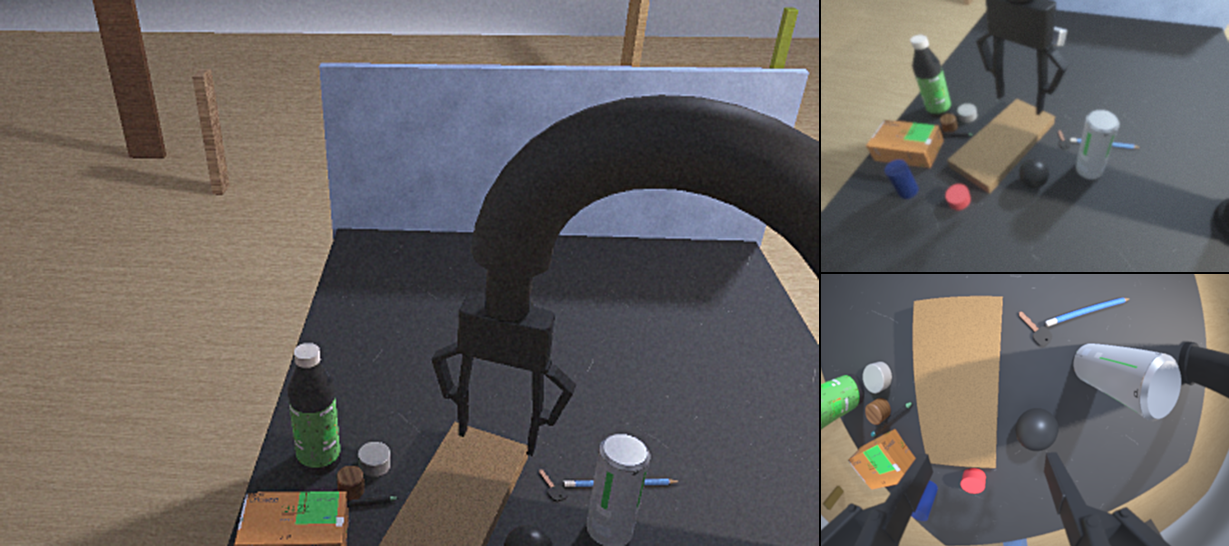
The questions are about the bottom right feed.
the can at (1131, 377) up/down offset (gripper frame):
5.1 centimeters up
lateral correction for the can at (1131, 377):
10.4 centimeters right
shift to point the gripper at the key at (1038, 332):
5.6 centimeters right; 8.6 centimeters up
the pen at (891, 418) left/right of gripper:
left
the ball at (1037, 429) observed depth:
19.1 centimeters
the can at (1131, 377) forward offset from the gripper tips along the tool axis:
2.0 centimeters
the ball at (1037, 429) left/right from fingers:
4.9 centimeters right
